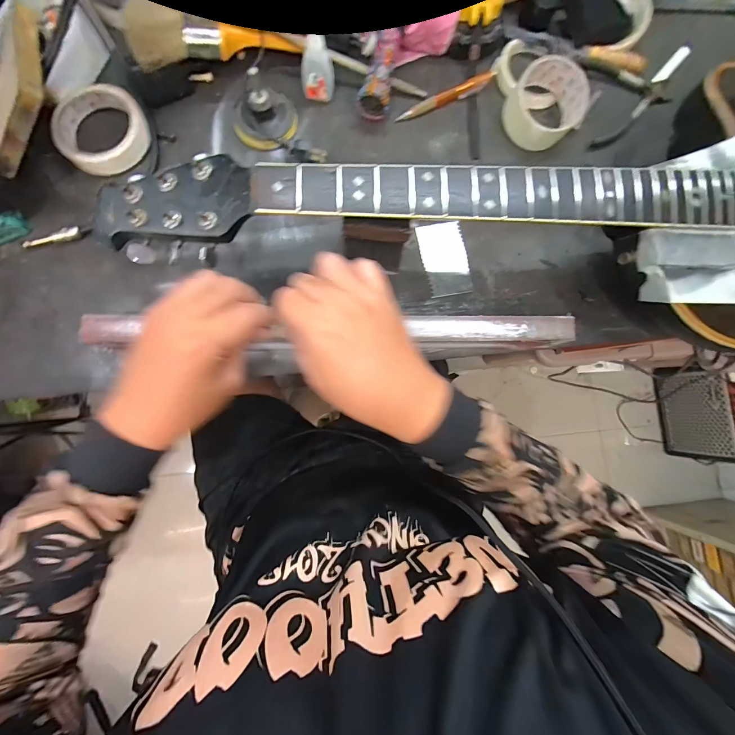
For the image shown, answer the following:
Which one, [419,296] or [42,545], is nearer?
[42,545]

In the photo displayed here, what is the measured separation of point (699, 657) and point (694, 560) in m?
1.181

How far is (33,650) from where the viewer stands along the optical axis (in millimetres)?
235

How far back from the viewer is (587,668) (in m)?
0.168

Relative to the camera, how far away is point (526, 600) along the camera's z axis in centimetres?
21.0

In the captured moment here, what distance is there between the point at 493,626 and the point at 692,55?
748 mm

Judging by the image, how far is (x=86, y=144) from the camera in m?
0.373

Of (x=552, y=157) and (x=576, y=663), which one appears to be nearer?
(x=576, y=663)

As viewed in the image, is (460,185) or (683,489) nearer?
(460,185)

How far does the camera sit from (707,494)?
1158mm

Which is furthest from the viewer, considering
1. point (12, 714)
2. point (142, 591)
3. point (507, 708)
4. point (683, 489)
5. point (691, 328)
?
point (683, 489)

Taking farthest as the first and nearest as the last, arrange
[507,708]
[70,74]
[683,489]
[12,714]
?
[683,489] > [70,74] > [12,714] > [507,708]

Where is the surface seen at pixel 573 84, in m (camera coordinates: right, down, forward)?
(0.248, -0.340, 0.386)

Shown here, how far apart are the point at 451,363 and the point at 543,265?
30.26 inches

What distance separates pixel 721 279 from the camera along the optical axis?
0.297 m

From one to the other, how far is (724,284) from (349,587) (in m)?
0.421

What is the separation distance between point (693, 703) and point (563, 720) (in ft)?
0.198

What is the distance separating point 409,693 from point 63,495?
260mm

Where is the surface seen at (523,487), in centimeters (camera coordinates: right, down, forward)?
(13.8, 10.7, 28.4)

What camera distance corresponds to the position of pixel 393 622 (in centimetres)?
21.2

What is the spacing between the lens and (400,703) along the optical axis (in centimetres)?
16.8

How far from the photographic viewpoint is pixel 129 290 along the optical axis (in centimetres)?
35.7

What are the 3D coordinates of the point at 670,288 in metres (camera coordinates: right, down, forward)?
(0.273, -0.071, 0.289)
